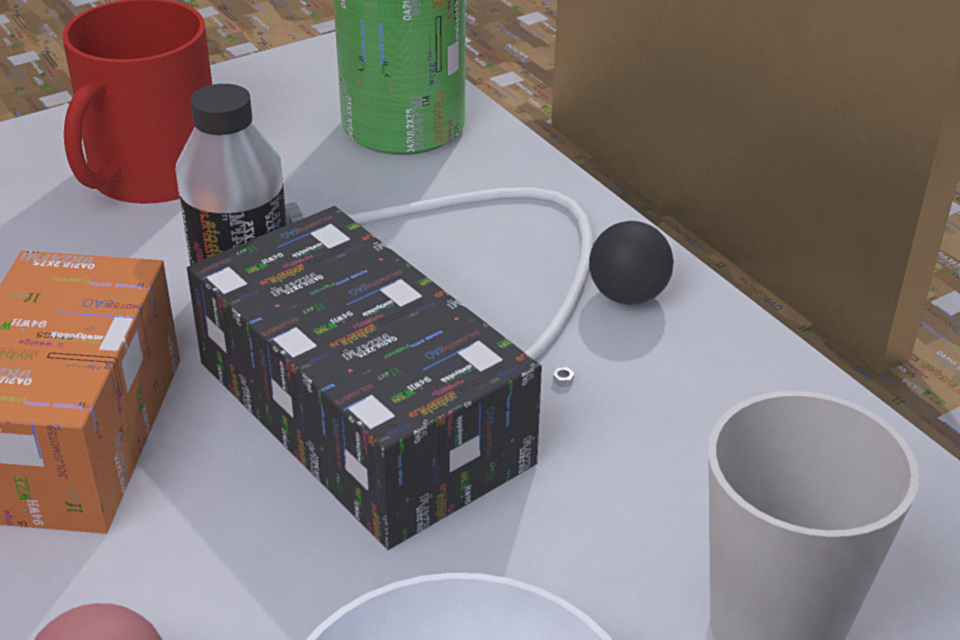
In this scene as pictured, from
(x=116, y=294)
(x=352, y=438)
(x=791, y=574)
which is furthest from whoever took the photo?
(x=116, y=294)

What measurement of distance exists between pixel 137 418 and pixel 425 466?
0.498 feet

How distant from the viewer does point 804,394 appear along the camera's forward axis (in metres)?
0.560

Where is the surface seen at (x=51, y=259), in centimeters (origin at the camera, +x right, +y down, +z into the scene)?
(-21.4, -3.0, 68.6)

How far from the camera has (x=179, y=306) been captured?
0.767 m

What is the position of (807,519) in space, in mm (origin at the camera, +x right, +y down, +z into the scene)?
(141, 86, 590)

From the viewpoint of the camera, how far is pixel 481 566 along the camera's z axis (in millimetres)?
619

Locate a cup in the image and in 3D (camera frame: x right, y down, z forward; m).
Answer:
(806, 486), at (0.139, 0.071, 0.582)

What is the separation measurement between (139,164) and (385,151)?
15.7 centimetres

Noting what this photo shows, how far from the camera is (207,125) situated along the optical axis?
0.688 m

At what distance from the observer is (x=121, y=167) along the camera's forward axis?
32.76 inches

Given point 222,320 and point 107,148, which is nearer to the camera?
point 222,320

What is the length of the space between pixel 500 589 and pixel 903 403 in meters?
1.298

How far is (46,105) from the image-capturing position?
230.7cm

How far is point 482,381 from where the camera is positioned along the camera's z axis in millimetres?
620

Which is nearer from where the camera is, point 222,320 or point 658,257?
point 222,320

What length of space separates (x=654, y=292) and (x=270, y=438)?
0.734ft

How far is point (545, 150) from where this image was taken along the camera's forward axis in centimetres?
90.0
